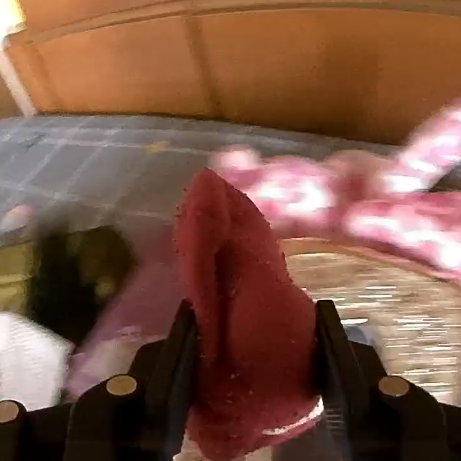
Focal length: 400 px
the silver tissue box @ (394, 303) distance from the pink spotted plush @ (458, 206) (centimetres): 7
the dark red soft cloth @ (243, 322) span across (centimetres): 3
